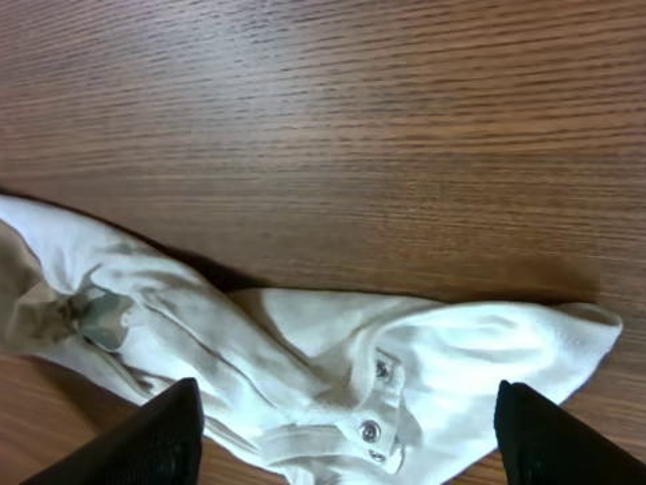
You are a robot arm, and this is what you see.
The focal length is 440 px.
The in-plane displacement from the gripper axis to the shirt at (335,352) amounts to 12 mm to the left and 63 mm down.
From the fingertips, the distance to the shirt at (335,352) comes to 115 mm.
